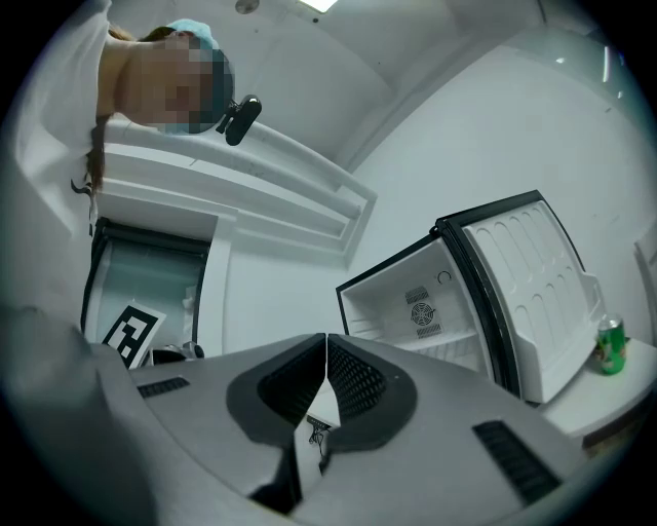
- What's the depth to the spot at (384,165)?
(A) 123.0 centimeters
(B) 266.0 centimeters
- A
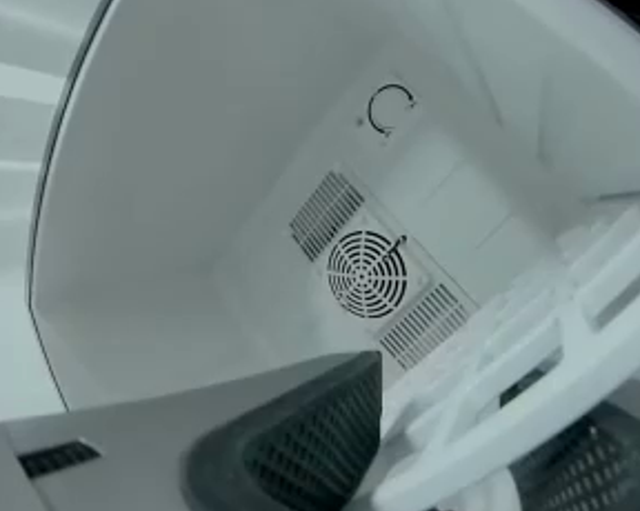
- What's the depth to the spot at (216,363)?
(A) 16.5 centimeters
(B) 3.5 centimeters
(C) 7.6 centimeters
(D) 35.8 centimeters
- D
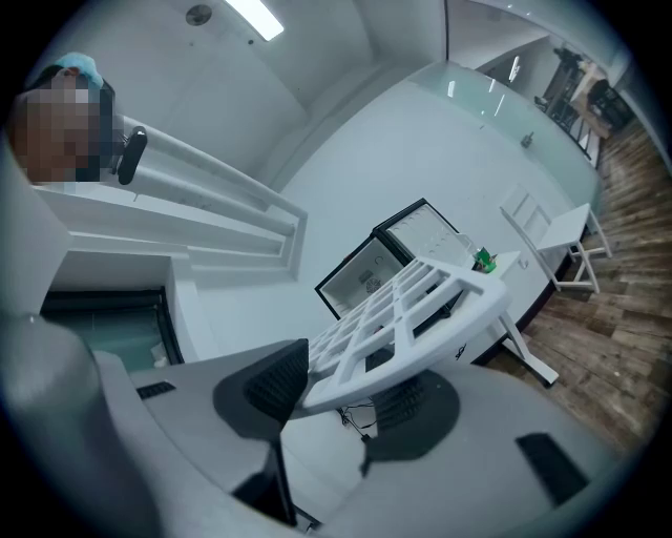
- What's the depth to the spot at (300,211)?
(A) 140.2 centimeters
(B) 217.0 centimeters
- A
